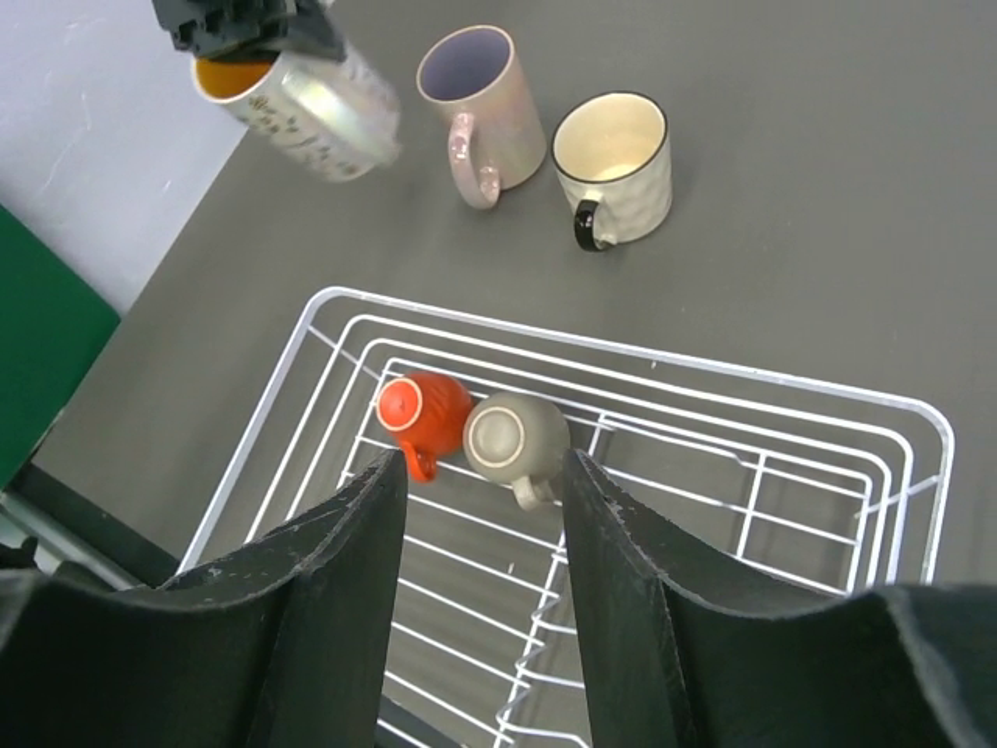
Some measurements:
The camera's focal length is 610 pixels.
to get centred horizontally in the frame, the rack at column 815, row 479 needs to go left.
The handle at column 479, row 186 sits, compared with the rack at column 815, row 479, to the left in the photo.
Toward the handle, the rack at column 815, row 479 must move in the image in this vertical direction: up.
